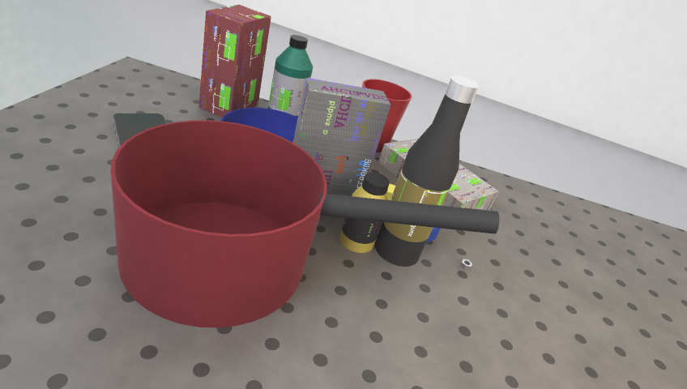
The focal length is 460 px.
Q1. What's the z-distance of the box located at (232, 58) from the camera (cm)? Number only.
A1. 71.7

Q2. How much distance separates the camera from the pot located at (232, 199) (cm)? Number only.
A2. 57.6

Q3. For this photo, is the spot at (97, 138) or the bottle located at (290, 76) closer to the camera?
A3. spot at (97, 138)

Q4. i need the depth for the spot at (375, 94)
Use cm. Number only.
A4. 54.9

